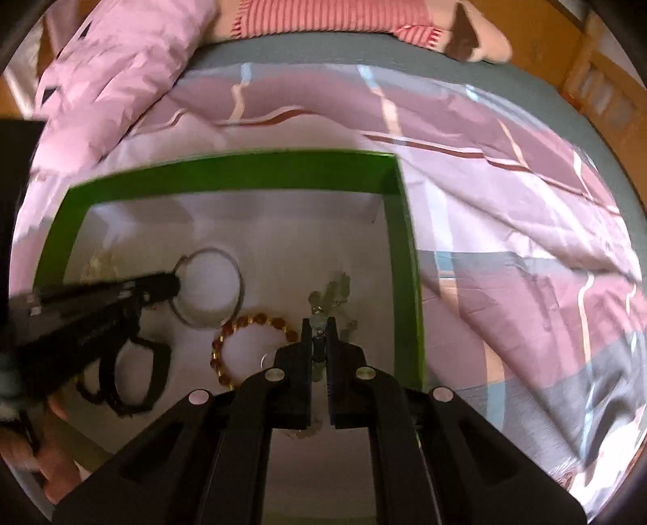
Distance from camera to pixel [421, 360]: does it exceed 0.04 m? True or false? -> true
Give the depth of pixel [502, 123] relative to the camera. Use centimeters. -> 27.0
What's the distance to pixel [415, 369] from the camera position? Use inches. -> 3.4
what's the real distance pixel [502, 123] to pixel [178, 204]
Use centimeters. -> 45.1
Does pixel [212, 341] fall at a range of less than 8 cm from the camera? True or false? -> false
